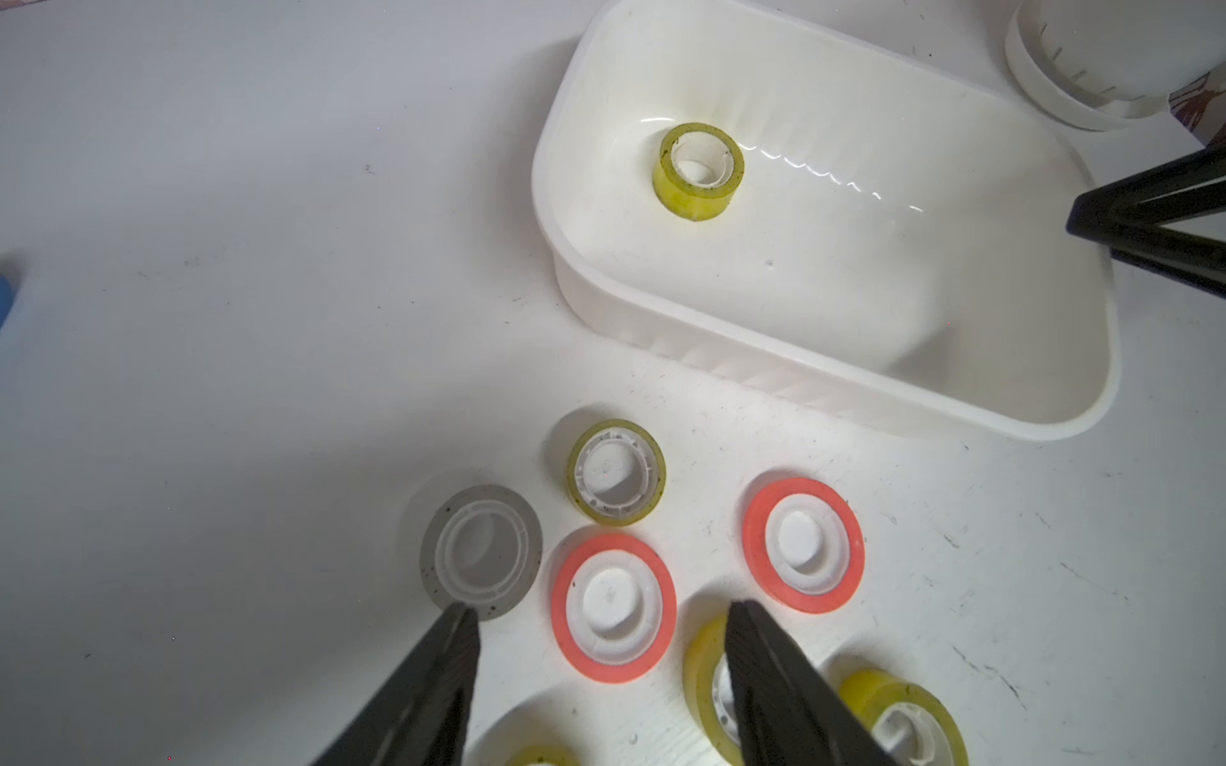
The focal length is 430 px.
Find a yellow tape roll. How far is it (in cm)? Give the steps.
Position in the image: (700, 152)
Opposite edges: (684, 218), (712, 126)
Apparent size = √((712 − 684)² + (218 − 126)²) = 96 px
Physical size ≈ 5.3 cm
Depth = focal length × physical size ÷ apparent size = 430 × 5.3 ÷ 96 = 23.7 cm
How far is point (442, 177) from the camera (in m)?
0.237
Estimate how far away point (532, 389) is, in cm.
20.6
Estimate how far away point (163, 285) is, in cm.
20.1
